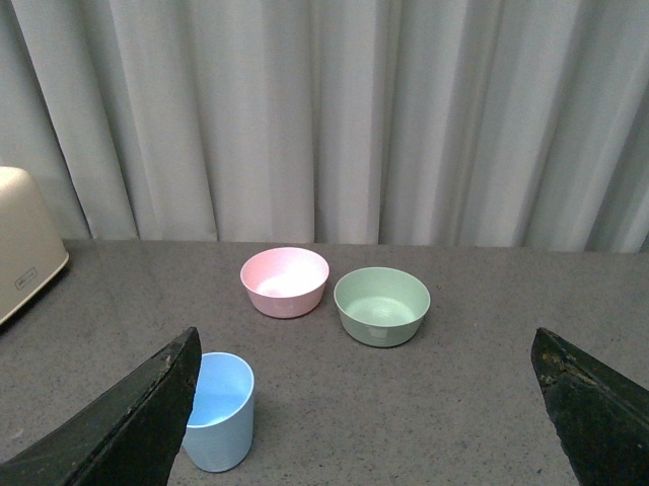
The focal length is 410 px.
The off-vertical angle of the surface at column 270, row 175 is 3°.
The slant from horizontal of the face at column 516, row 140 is 88°.
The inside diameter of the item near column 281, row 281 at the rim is 0.111 metres.
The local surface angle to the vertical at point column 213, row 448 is 7°.
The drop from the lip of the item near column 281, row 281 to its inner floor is 0.043 metres.
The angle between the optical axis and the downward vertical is 60°.
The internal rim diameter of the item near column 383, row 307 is 0.111 metres.
